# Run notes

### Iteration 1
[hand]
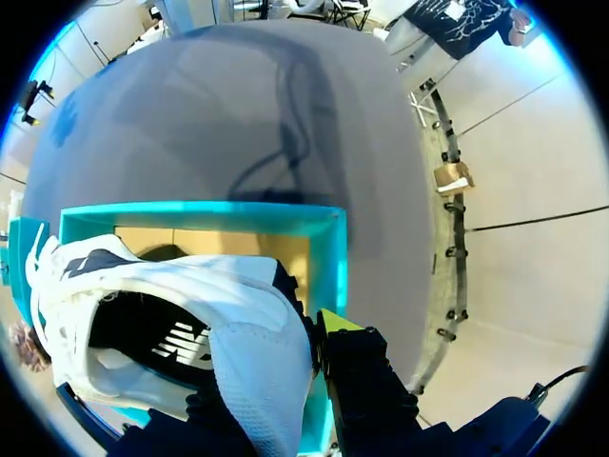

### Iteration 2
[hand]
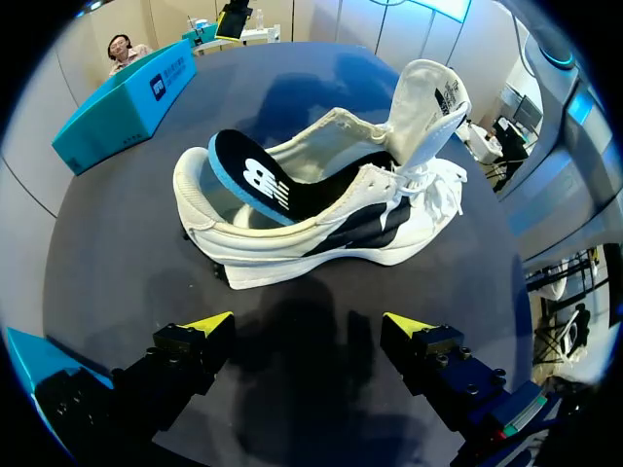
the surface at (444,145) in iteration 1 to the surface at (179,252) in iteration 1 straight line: 1904 millimetres
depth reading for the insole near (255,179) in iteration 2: 107 millimetres
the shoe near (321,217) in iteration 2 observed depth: 113 millimetres
